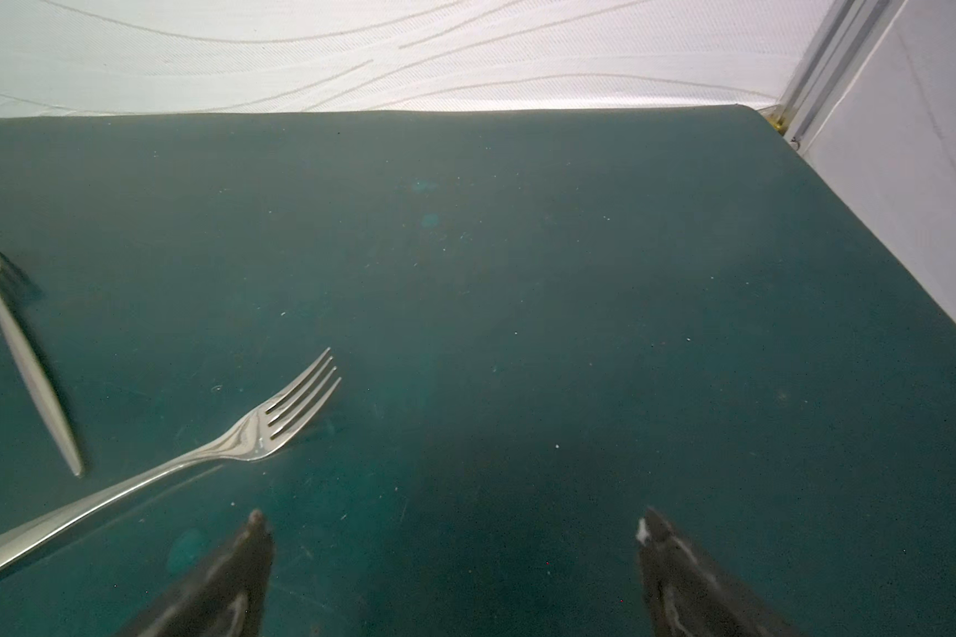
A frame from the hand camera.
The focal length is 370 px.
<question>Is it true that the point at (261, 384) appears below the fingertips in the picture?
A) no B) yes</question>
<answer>A) no</answer>
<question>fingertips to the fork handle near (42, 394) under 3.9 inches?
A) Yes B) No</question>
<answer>B) No</answer>
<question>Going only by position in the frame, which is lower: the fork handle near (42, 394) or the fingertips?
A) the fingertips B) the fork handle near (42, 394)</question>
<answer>A) the fingertips</answer>
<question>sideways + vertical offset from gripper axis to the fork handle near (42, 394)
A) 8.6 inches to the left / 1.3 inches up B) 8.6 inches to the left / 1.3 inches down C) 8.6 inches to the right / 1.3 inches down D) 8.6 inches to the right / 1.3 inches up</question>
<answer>B) 8.6 inches to the left / 1.3 inches down</answer>
